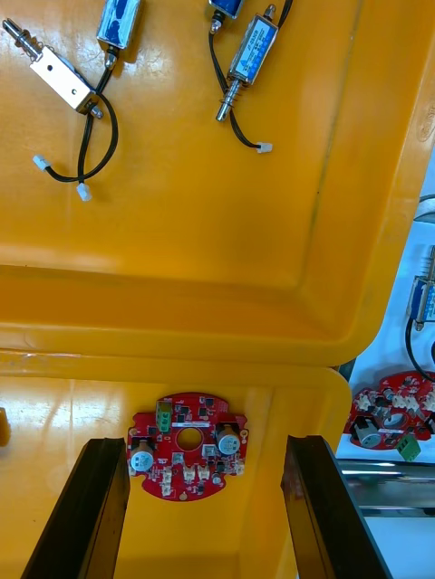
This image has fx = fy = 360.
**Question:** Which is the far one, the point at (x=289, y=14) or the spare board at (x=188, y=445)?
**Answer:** The spare board at (x=188, y=445).

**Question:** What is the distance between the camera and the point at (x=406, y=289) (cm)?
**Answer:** 25.4 cm.

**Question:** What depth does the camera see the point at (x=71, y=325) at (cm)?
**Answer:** 16.9 cm.

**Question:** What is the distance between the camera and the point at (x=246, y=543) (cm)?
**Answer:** 31.1 cm.

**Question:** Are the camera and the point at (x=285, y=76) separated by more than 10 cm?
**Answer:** Yes.

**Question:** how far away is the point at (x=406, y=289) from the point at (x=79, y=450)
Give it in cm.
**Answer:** 27.0 cm.

